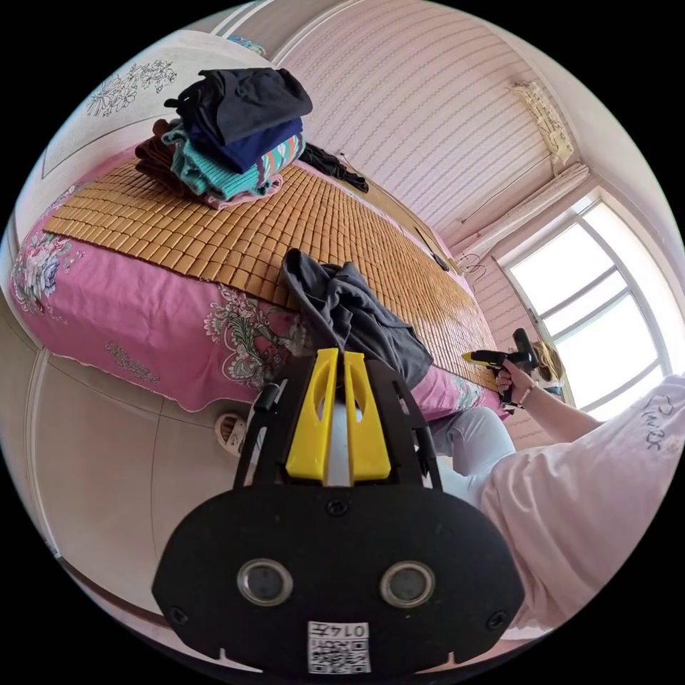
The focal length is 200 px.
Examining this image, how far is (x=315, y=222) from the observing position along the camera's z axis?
468 mm

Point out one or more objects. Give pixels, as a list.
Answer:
- gray short sleeve (350, 314)
- pink floral sheet (129, 314)

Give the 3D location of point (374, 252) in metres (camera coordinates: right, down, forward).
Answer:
(0.095, -0.312, 0.596)

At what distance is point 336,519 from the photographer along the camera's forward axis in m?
0.042

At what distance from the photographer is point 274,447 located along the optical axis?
65 millimetres

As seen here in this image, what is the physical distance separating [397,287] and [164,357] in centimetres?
57.8

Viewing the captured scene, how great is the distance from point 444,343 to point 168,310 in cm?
68.0

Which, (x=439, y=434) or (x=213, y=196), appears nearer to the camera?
(x=213, y=196)

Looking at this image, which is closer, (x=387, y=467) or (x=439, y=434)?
(x=387, y=467)

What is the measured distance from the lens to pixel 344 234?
52.6 centimetres

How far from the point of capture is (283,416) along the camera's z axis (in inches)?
3.02

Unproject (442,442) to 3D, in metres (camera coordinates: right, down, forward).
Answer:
(0.341, 0.327, 0.616)

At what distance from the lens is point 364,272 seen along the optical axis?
480mm

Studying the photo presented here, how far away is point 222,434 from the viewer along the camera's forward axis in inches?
20.56

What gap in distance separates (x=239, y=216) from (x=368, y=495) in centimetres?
46.1

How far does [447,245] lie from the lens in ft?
6.542

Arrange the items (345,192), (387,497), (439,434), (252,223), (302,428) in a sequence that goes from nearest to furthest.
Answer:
(387,497)
(302,428)
(252,223)
(439,434)
(345,192)

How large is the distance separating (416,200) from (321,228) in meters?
1.775
